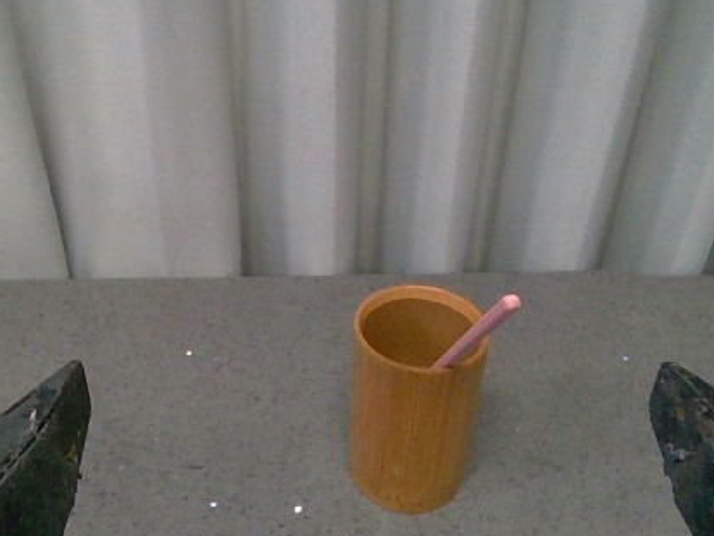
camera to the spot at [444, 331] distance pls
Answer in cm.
46.2 centimetres from the camera.
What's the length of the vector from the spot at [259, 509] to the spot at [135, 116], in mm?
Straight line: 330 millimetres.
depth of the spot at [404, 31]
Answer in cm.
Looks like 59.6 centimetres.
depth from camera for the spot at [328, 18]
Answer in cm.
The camera is 54.3 centimetres from the spot at [328, 18].
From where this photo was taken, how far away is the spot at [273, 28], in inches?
I'd say 22.2 inches.
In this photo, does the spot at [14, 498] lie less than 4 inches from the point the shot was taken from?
Yes
